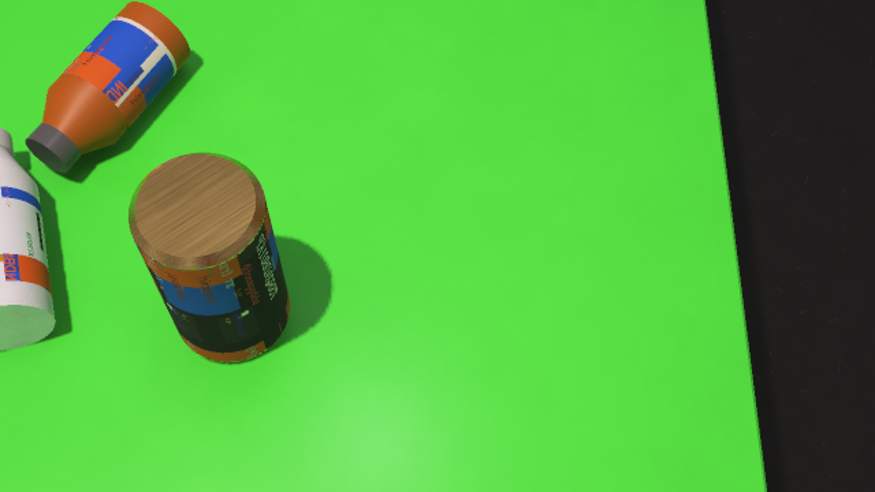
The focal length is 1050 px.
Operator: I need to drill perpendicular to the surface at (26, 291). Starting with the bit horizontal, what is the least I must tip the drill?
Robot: Roughly 44 deg
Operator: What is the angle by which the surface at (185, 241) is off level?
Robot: Roughly 0 deg
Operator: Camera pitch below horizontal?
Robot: Roughly 61 deg
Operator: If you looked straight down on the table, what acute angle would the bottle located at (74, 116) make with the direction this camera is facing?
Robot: Roughly 28 deg
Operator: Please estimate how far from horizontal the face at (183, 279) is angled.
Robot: Roughly 90 deg
